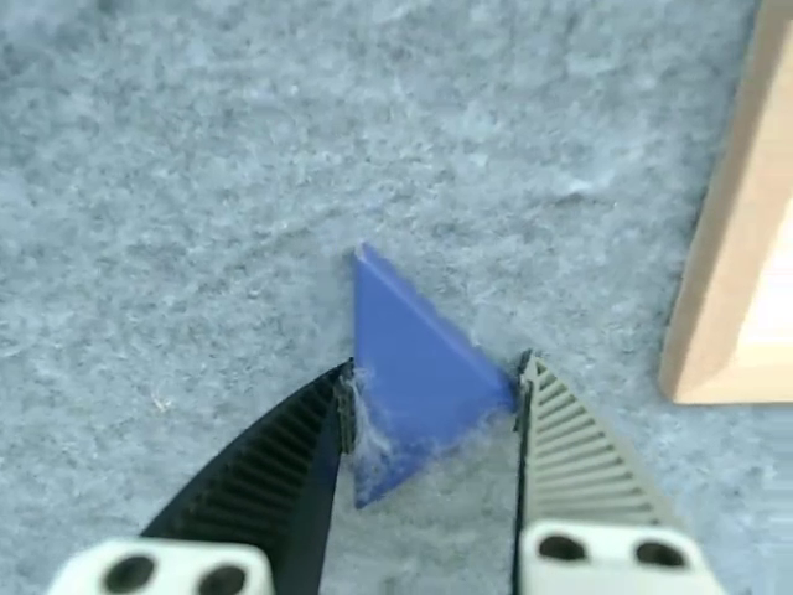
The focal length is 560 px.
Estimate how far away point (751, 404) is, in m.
0.127
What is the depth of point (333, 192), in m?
0.102
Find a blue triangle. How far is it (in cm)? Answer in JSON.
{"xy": [403, 358], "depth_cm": 11.3}
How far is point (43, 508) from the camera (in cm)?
14.1
